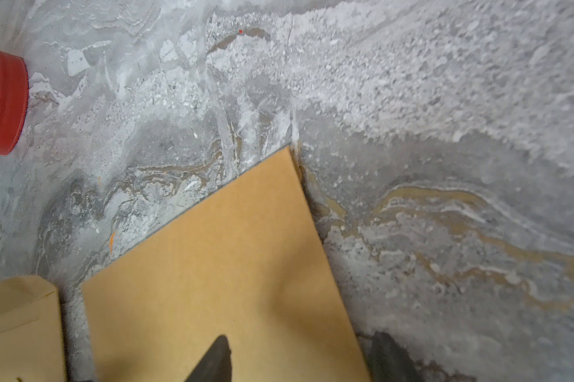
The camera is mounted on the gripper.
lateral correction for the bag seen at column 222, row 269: Left.
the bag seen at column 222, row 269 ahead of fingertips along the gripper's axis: 1.5 in.
